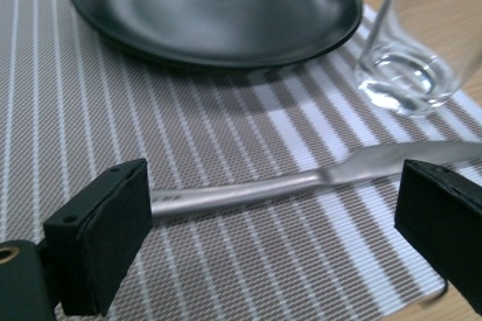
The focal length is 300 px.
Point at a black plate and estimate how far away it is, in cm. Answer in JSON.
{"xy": [216, 30], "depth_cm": 21.9}
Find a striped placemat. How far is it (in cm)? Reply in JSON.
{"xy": [303, 257], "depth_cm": 13.3}
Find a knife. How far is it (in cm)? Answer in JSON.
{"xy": [374, 161], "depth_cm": 16.8}
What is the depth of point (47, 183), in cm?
14.1
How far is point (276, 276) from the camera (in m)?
0.128
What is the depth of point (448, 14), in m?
0.143
